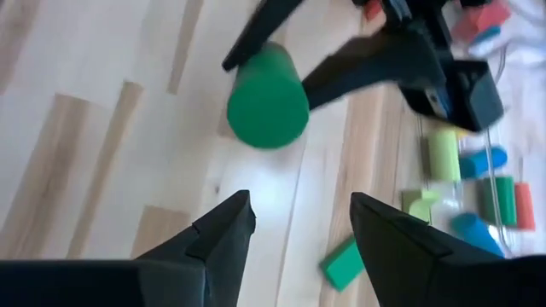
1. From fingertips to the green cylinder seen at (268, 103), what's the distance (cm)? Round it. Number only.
4
